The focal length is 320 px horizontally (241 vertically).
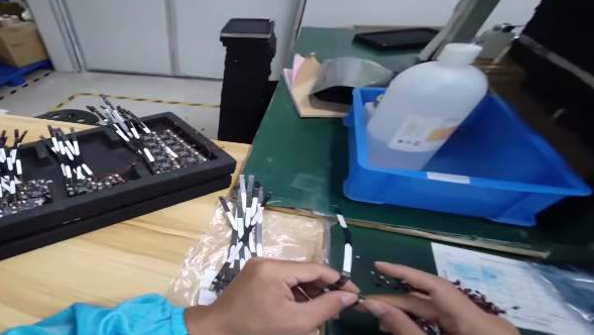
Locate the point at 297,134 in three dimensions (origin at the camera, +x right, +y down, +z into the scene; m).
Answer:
(-0.004, -0.081, 0.632)

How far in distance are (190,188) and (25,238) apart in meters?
0.23

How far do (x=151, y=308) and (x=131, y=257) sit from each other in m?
0.13

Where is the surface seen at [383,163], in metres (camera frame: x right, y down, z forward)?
(0.111, -0.008, 0.533)

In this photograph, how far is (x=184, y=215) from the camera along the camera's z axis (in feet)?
1.39

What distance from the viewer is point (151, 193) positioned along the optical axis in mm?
384

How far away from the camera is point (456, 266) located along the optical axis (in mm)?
453

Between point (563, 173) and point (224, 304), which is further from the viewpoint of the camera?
point (563, 173)

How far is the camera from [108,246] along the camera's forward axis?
35.6 cm

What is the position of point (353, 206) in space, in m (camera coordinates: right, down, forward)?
(0.068, 0.068, 0.485)

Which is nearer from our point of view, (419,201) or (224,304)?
(224,304)

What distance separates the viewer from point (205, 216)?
42.7 centimetres

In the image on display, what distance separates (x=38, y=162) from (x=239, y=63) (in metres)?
0.85

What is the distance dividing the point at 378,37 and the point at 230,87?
0.47 m

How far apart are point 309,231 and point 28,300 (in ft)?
1.14

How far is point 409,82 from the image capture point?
0.47 m

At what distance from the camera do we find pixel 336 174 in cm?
53.5

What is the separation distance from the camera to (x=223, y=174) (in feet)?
1.47

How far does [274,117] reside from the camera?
26.50 inches

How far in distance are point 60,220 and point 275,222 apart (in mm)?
274
